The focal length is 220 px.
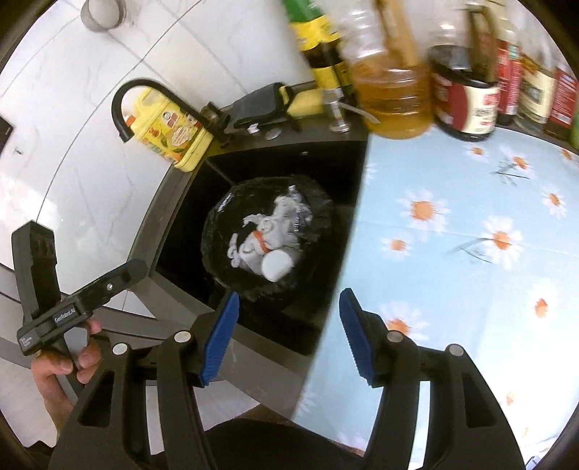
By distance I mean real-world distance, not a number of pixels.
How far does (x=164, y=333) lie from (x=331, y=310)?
0.603 metres

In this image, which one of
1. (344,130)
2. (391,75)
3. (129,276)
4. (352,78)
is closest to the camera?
(129,276)

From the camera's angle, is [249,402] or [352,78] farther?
[249,402]

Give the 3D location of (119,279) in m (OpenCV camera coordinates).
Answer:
(-0.136, 0.033, 0.142)

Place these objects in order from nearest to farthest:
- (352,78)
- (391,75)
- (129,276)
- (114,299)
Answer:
(129,276) < (391,75) < (352,78) < (114,299)

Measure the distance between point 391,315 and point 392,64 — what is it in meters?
0.276

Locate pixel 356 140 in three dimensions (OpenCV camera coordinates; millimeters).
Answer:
(106, -151, 303)

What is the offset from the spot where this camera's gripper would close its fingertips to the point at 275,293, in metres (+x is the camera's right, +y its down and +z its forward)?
(-0.019, 0.048, 0.214)

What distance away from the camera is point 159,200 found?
498 millimetres

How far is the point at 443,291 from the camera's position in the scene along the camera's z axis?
180 mm

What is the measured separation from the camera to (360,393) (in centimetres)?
17.9

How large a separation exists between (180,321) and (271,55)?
20.58 inches

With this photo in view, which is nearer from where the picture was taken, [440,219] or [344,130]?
[440,219]

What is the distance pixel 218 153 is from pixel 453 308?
0.530 metres

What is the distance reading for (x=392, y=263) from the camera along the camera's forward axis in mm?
219

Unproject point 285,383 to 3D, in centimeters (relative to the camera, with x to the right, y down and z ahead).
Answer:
(-0.1, 16.8, 22.2)

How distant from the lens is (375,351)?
7.0 cm

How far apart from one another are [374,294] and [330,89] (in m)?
0.304

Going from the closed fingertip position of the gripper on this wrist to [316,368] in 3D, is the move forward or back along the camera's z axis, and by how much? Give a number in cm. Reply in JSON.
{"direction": "forward", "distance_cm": 8.2}

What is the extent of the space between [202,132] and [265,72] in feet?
0.738

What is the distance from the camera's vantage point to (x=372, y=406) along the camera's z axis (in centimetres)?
16.8

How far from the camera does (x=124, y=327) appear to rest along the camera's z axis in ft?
1.525

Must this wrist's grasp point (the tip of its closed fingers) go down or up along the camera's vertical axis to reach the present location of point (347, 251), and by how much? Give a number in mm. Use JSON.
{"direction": "up", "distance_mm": 24}

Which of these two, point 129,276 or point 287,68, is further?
point 287,68

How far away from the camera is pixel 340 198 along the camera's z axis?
0.448 meters

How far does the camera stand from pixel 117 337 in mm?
450

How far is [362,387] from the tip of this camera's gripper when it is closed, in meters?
0.148
